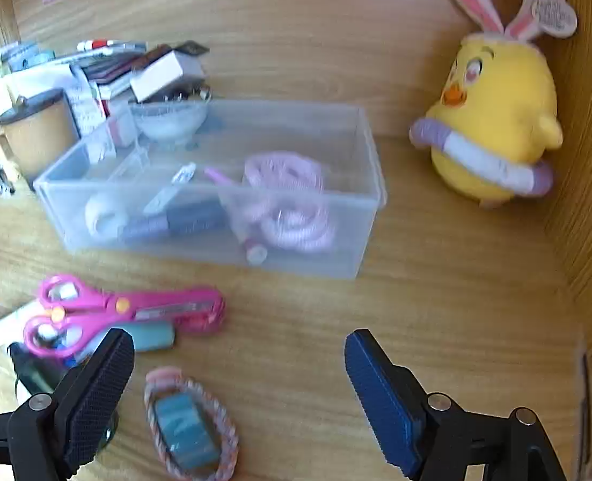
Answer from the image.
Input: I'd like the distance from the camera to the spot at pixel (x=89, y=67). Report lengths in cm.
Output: around 29.5 cm
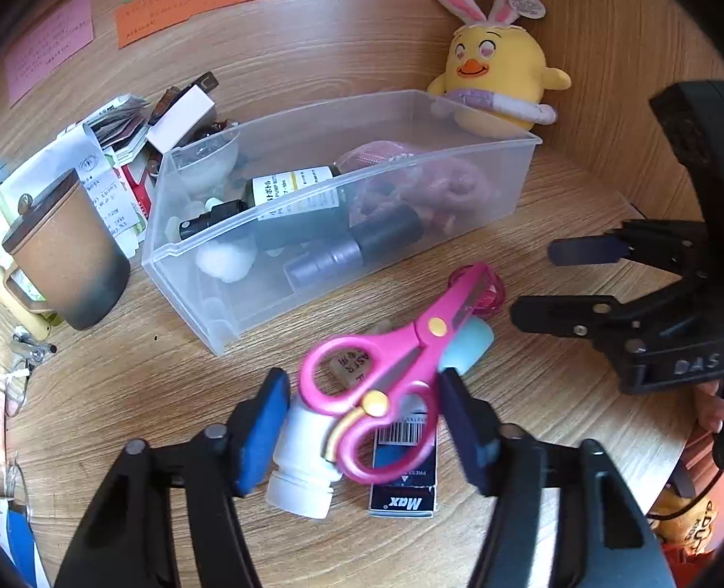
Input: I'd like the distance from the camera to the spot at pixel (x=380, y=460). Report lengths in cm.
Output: around 11.0 cm
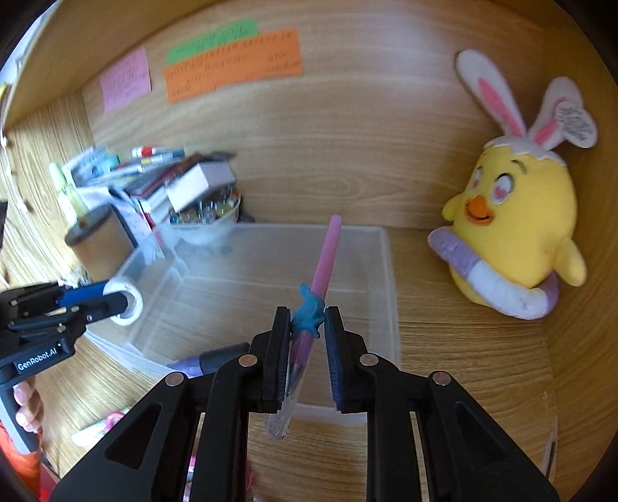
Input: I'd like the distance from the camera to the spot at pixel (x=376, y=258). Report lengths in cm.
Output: around 21.5 cm
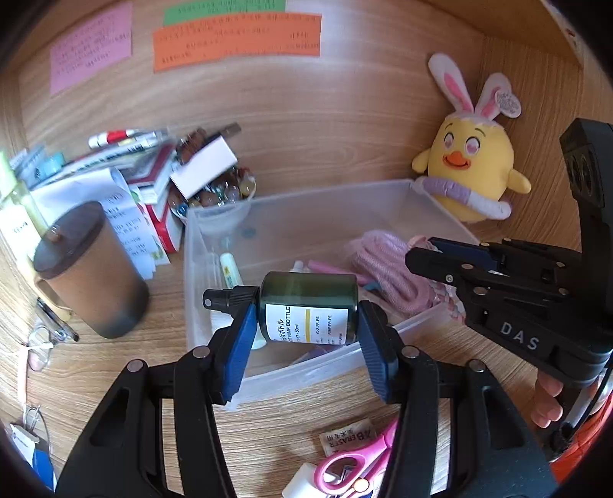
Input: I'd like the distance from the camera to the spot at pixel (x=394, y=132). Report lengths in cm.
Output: around 33.7 cm
